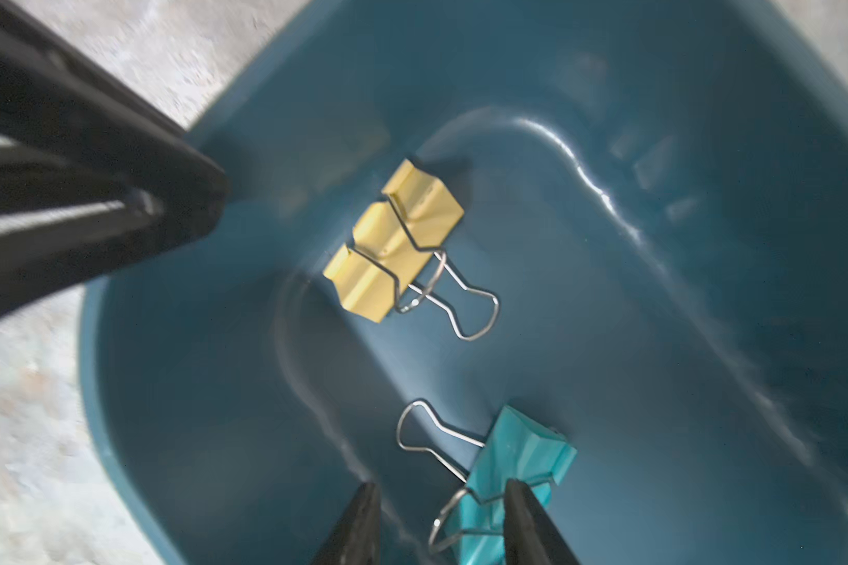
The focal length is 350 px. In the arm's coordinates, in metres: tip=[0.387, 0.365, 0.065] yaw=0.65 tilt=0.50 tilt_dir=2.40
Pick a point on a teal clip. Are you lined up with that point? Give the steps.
Teal clip: pixel (524, 452)
Spot straight below the gripper: (453, 440)
Gap right in the image: about 0.026 m
Gap up in the image: about 0.001 m
Image right, in the arm's axes = (cos(yaw), sin(yaw)) = (cos(0.65), sin(0.65)) = (0.796, 0.605)
Image up, in the arm's axes = (-sin(yaw), cos(yaw)) = (-0.605, 0.796)
Move = gap right * image right + gap up * image up = 0.026 * (0.796, 0.605) + 0.001 * (-0.605, 0.796) = (0.020, 0.017) m
New position = tip + move = (0.387, 0.365) + (0.020, 0.017) = (0.407, 0.382) m
Length of the move = sqrt(0.020^2 + 0.017^2) = 0.026 m
Lined up (within 0.02 m)? 0.026 >= 0.02, so no
